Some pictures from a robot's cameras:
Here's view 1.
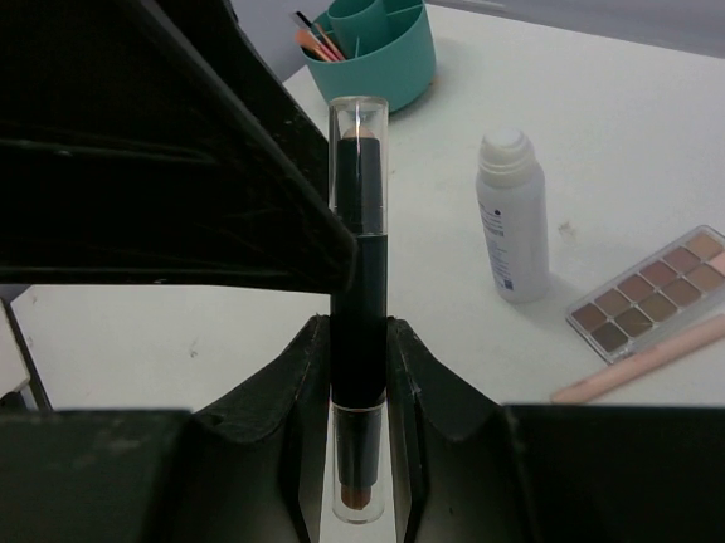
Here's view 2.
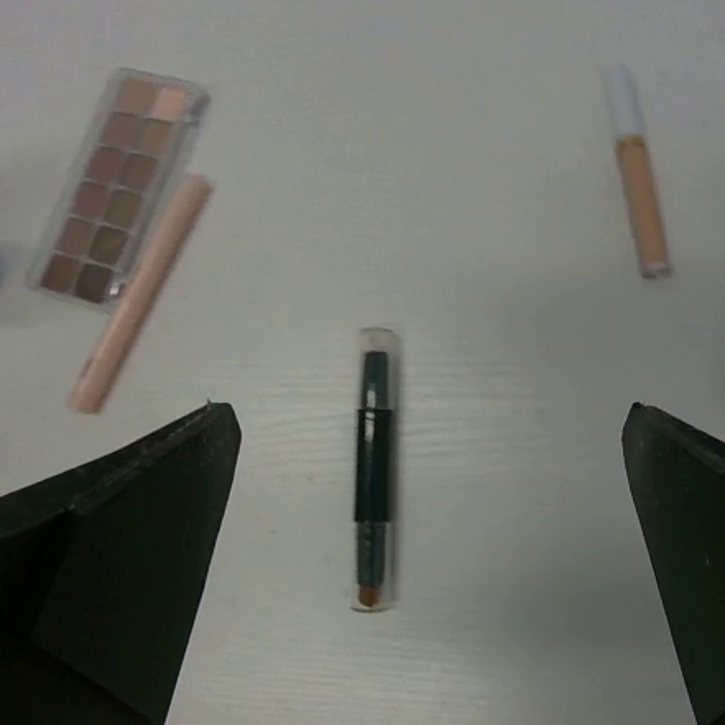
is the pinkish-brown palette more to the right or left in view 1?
Right
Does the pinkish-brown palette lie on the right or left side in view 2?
Left
